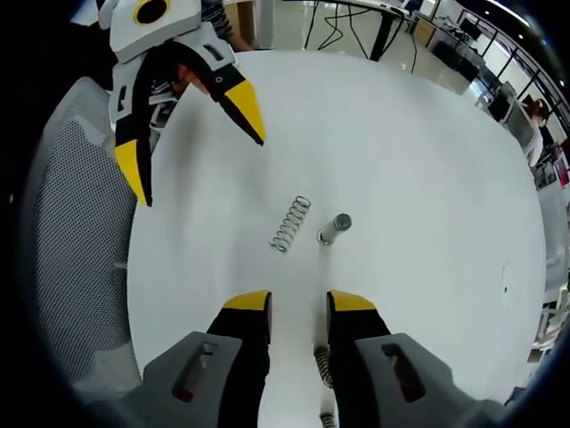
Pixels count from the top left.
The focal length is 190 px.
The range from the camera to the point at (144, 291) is 5.8 in.
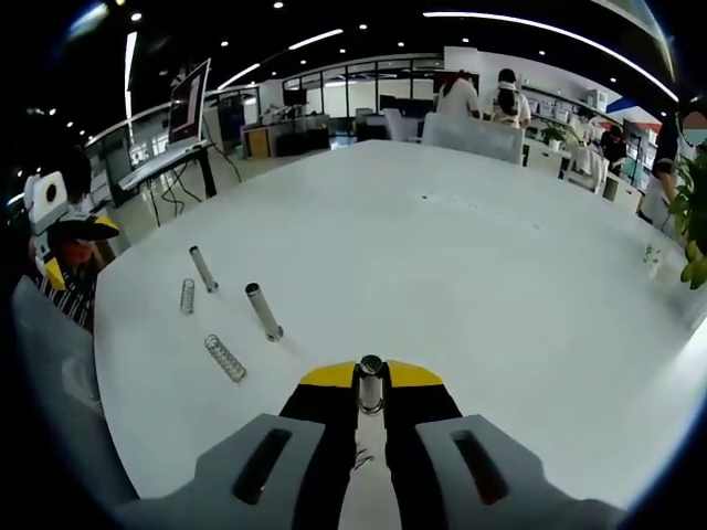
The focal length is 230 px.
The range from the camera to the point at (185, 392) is 5.3 in.
